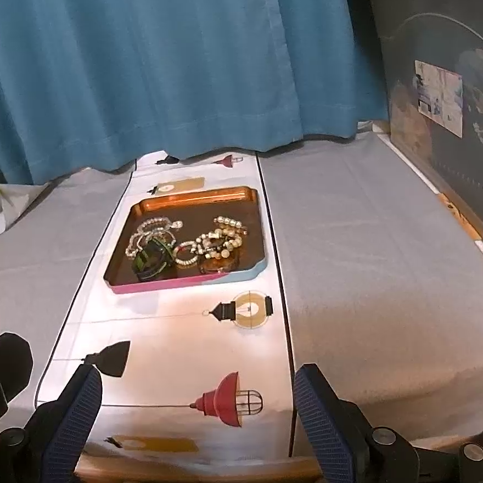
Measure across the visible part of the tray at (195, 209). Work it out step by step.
Real size ~ 25.5 cm
Edge pixels: (114, 247), (262, 231)
Size in the image = sqrt((262 - 114)**2 + (247 - 231)**2) = 149 px
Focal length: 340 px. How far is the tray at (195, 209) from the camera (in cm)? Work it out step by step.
Depth = focal length * real size / size in the image = 340 * 25.5 / 149 = 58.2 cm
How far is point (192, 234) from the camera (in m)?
0.583
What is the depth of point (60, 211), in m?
0.785
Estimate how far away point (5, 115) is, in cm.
74.4
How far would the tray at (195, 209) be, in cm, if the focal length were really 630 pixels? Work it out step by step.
Depth = focal length * real size / size in the image = 630 * 25.5 / 149 = 107.8 cm
